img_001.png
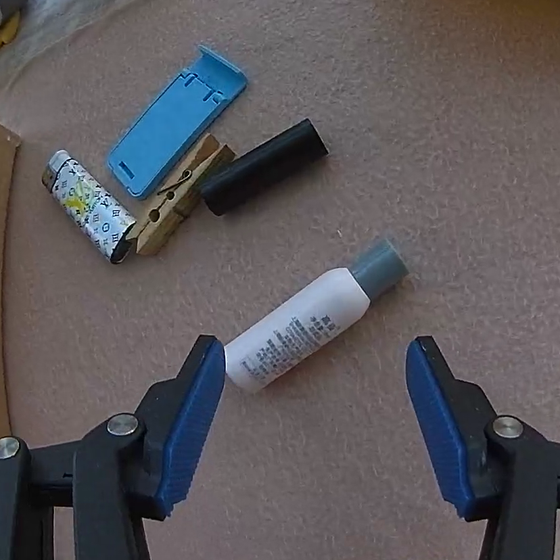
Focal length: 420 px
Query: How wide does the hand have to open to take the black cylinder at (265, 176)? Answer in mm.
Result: 17
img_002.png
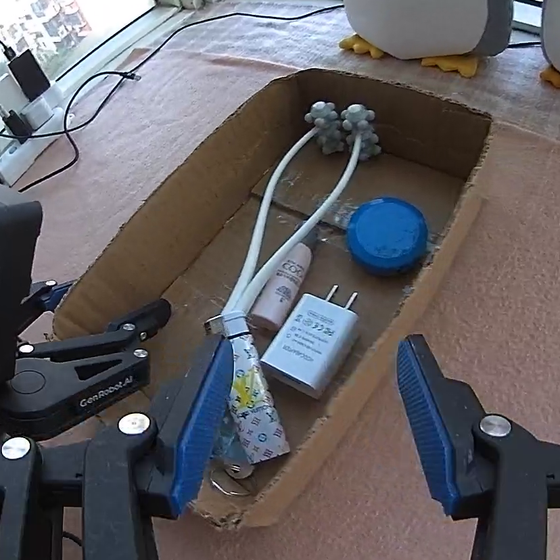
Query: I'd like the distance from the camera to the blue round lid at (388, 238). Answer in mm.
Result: 243
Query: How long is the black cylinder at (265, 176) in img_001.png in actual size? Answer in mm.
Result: 52
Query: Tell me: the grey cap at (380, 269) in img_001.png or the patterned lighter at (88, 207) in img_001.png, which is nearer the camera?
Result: grey cap
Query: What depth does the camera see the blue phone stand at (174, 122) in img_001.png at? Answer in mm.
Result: 186
